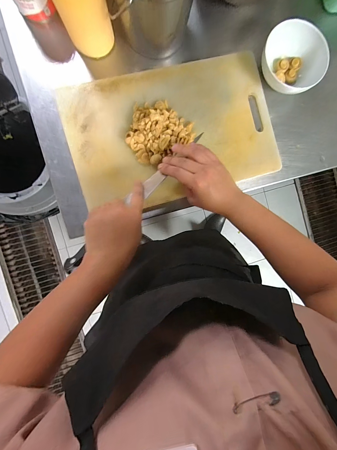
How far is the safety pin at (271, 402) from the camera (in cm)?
15.6
